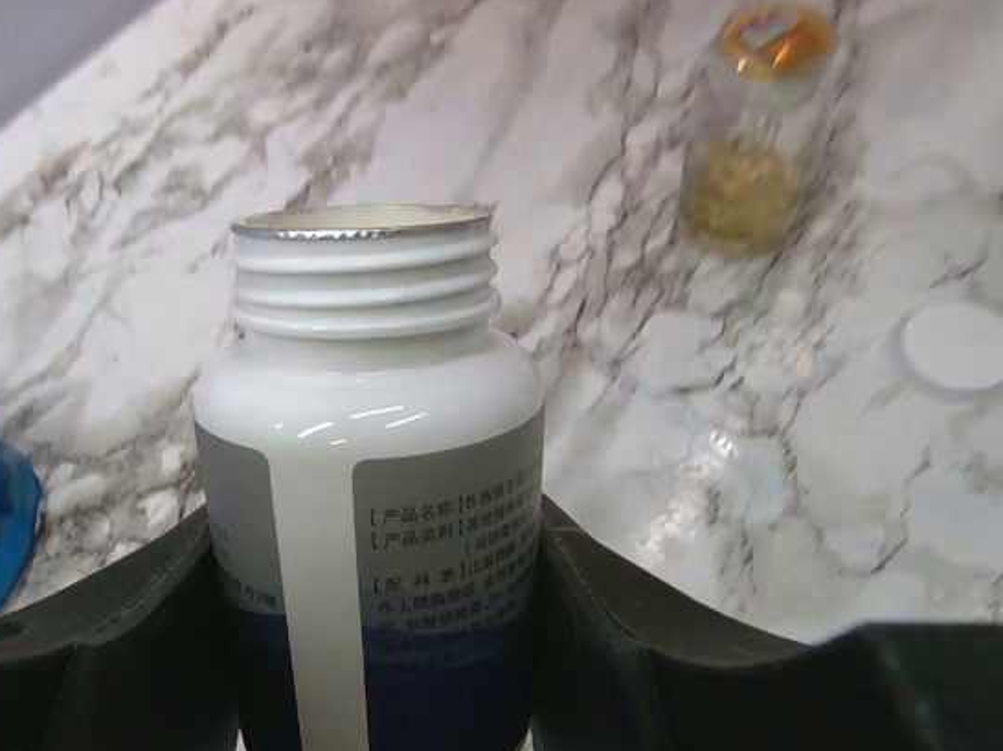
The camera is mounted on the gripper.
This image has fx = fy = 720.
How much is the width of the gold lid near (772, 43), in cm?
3.7 cm
